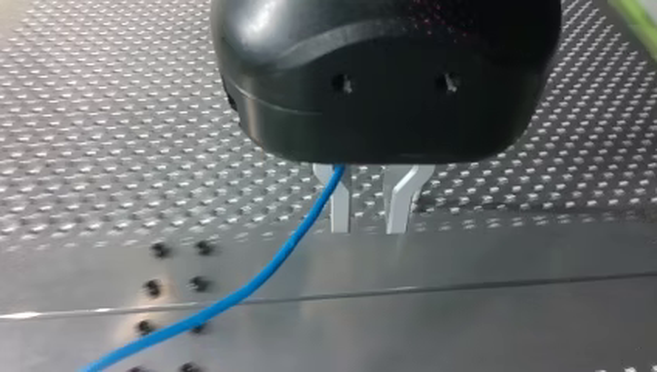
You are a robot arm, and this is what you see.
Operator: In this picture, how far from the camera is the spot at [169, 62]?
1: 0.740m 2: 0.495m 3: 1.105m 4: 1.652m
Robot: 2
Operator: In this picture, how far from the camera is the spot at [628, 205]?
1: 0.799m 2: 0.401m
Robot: 2
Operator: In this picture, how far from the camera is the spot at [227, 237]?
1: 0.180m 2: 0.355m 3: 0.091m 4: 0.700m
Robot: 2
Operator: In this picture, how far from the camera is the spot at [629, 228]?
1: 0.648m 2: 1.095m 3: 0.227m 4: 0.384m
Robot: 4
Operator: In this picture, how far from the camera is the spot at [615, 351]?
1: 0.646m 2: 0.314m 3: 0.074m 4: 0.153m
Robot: 2
